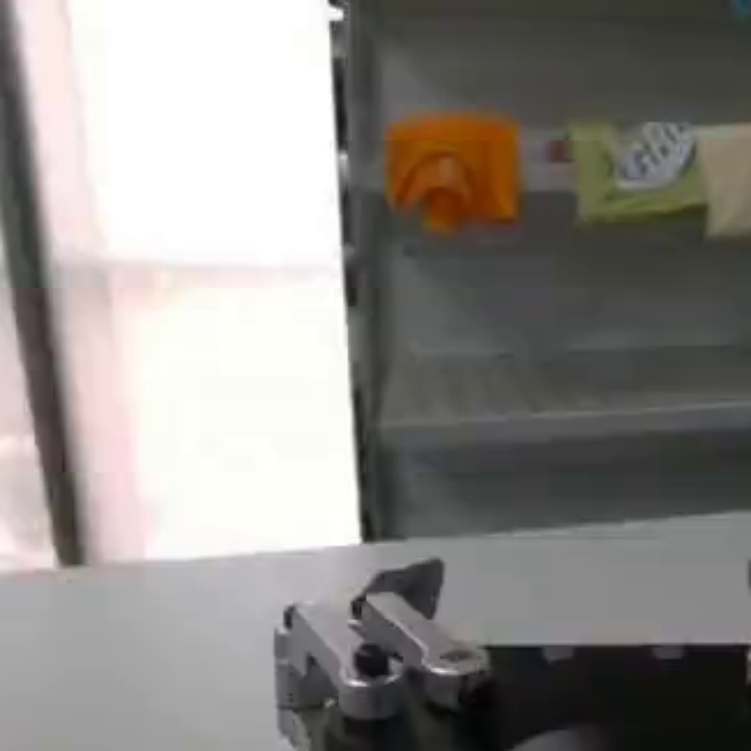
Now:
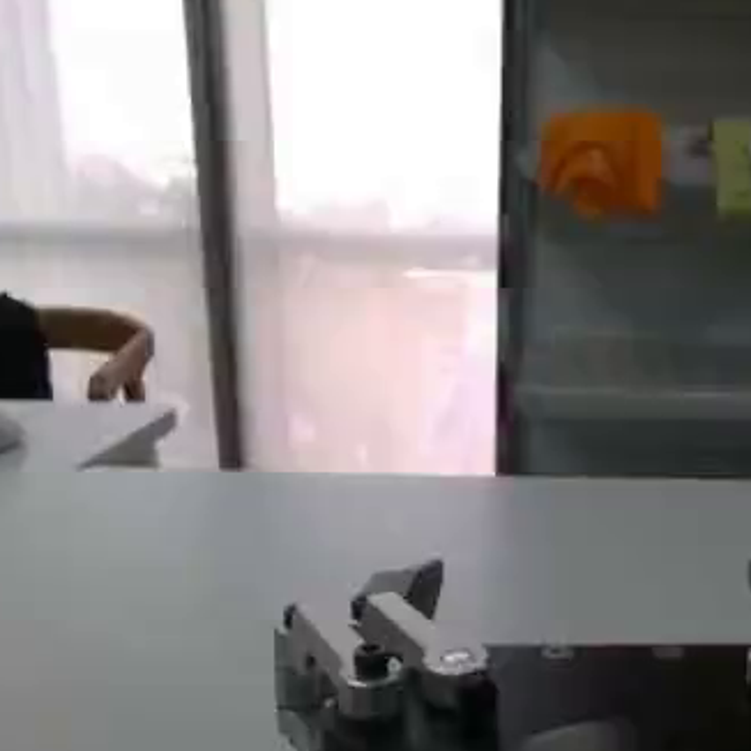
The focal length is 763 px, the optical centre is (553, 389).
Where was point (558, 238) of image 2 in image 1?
[413, 252]
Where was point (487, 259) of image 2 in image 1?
[332, 280]
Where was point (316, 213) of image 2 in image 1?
[145, 236]
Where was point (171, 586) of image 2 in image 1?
out of view
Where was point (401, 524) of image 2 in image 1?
[221, 626]
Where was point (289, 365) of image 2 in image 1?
[126, 406]
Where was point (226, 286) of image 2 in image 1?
[43, 323]
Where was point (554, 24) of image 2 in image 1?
[395, 24]
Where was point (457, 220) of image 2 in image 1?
[306, 237]
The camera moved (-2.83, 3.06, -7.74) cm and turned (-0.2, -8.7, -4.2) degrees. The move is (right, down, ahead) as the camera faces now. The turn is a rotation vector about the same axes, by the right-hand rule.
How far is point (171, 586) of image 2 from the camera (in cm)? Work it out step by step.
Match in image 1: out of view, so can't triangulate
Depth by eye ≈ 47.2 cm
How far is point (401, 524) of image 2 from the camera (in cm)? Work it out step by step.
Match in image 1: (221, 626)
Lens distortion: small
With the camera's turn undone = (221, 626) rotated by (0.2, 8.7, 4.2) degrees = (336, 591)
Disparity in y = 591 − 524 = 67 px
Pixels from centre = 591 − 389 = 202 px
Depth = (focal length × move down − pixels from centre × move ahead) ÷ disparity = (763 × 3.06 − 202 × (-7.74)) ÷ 67 = (2334.78 − (-1563.48)) ÷ 67 = 3898.26 ÷ 67 = 58.2 cm
